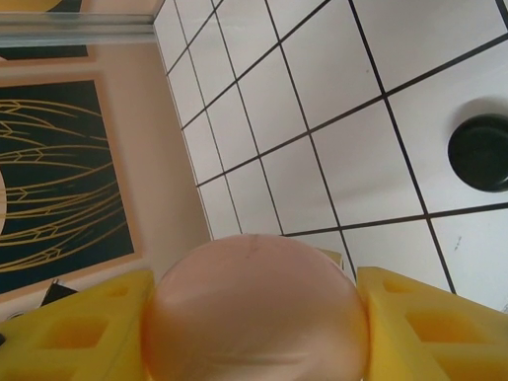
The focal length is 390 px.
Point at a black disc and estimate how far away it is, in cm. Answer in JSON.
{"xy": [491, 152], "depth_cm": 23.7}
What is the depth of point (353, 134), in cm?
34.8
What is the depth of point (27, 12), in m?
0.622
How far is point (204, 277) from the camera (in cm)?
8.3
